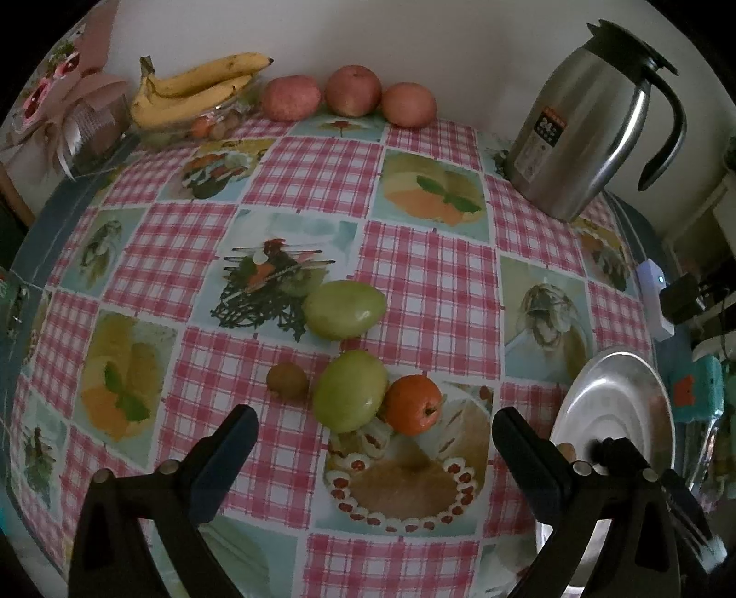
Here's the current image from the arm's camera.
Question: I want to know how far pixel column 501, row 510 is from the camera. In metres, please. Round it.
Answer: Close to 0.16 metres.

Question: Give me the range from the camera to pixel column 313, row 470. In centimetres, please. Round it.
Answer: 16 centimetres.

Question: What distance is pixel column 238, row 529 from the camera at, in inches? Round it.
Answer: It's roughly 5 inches from the lens.

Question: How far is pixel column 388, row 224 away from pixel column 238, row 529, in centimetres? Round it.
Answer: The distance is about 27 centimetres.

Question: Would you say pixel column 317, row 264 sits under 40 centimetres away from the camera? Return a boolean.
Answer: True

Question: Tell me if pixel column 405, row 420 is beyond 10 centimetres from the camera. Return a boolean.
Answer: True

